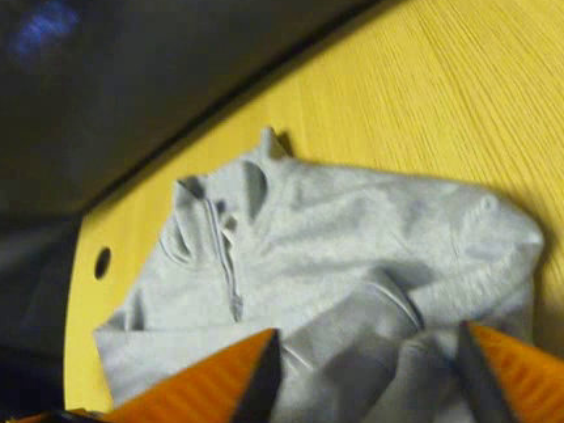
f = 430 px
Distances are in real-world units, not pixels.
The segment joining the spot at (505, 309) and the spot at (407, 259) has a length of 2.7 in.
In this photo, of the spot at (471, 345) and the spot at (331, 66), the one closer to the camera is the spot at (471, 345).
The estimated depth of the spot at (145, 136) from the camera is 19.1 in.
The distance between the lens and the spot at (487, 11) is 11.1 in.
